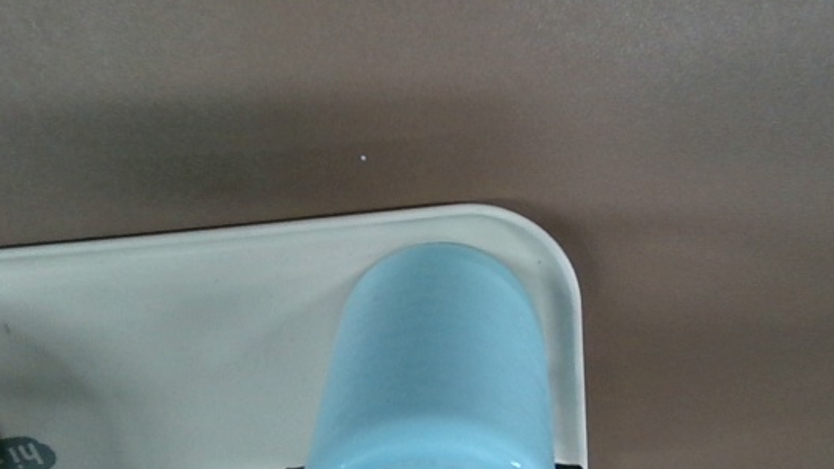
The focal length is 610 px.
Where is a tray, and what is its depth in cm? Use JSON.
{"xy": [154, 335], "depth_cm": 20.4}
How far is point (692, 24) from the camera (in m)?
0.18
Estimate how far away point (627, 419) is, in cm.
21.8
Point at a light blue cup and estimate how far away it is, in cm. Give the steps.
Location: (438, 400)
Endpoints: (318, 411), (555, 465)
Size in pixels = √((555 - 318)² + (465 - 411)²) = 243 px
Actual size ≈ 5.6 cm
Depth = focal length · actual size / size in pixels = 610 · 5.6 / 243 = 14.1 cm
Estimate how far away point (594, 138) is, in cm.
18.7
